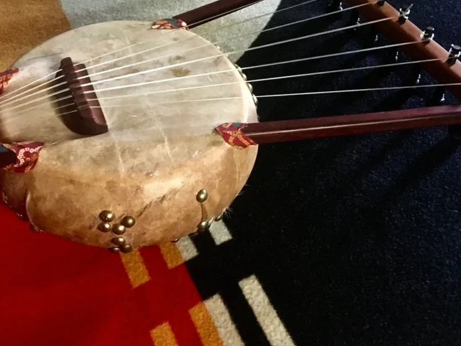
distance from the wooden handle located at x=365, y=123 to the stringed instrument located at x=172, y=116 (inches):
9
distance from the notched bridge located at x=79, y=100 to pixel x=420, y=278 (inches):
20
distance from the calabash body located at x=135, y=140 to pixel x=109, y=35 (inches):
7
distance from pixel x=209, y=191 to pixel x=85, y=258 (inches):
10
